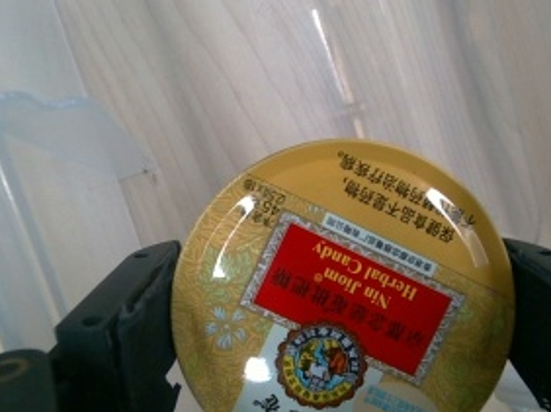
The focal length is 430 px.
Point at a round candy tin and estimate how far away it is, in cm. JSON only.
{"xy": [342, 317], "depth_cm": 8.1}
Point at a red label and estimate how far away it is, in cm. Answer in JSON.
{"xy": [327, 284], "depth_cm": 8.1}
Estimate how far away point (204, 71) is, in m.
0.167
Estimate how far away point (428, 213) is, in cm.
8.0
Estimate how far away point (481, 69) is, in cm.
18.9
